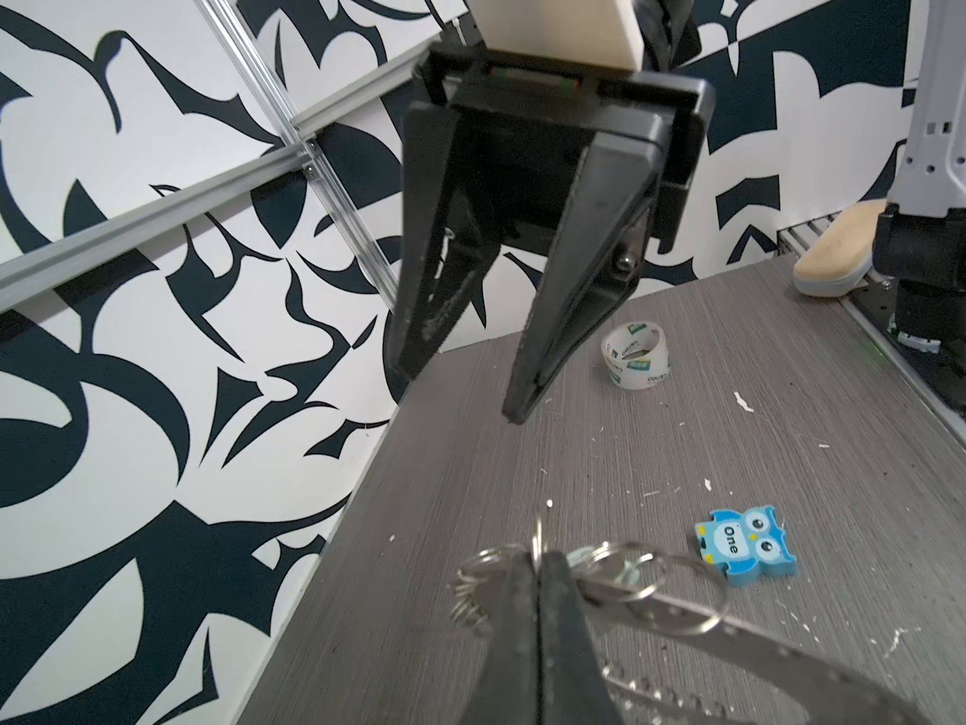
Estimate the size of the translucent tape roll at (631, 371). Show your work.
True span ~ 9.6 cm
Opposite edges: (626, 323), (647, 387)
Apparent span = sqrt((647 - 626)**2 + (387 - 323)**2) = 67 px
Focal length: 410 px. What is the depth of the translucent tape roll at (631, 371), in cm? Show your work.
Depth = focal length * true span / apparent span = 410 * 9.6 / 67 = 58.7 cm
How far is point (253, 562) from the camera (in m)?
0.497
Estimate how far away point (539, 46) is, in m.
0.131
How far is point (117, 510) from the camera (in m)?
0.398
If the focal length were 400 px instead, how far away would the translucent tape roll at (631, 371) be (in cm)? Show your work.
Depth = focal length * true span / apparent span = 400 * 9.6 / 67 = 57.3 cm
